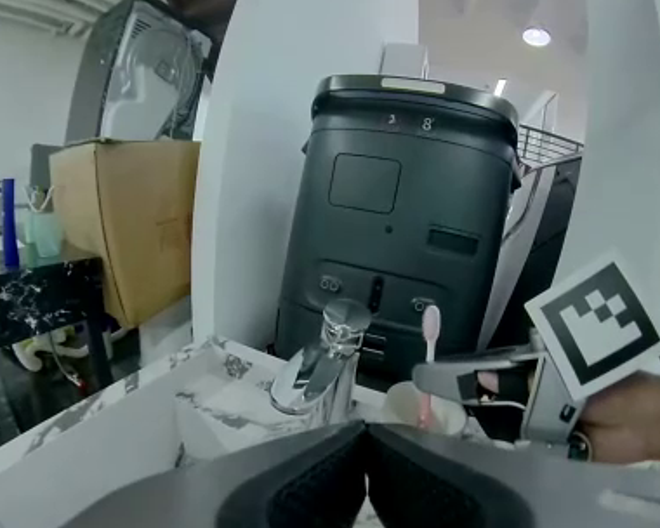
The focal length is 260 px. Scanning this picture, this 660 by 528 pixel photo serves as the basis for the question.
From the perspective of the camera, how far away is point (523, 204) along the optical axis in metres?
0.772

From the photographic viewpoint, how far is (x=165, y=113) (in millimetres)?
1204

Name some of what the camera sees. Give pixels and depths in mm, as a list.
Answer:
- pale cup [409,407]: 240 mm

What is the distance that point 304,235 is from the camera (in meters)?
0.659

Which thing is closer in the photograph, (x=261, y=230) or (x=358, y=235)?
(x=358, y=235)

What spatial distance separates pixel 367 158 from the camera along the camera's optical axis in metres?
0.575

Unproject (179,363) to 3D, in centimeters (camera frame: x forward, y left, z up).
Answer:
(30.2, 19.6, -12.4)

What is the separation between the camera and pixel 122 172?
1.680ft

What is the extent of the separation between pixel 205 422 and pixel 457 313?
0.547m

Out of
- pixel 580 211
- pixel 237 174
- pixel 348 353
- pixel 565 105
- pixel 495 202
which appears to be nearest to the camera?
pixel 348 353

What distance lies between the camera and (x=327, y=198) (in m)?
0.620

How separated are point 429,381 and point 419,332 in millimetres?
411

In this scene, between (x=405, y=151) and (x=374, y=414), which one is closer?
(x=374, y=414)

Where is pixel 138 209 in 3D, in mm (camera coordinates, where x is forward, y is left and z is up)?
(568, 463, 140)

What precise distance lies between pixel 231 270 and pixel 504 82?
6260 mm

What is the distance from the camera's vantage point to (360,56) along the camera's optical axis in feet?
3.796

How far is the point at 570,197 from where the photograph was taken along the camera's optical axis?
0.547 metres

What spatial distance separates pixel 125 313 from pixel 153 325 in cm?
36.2
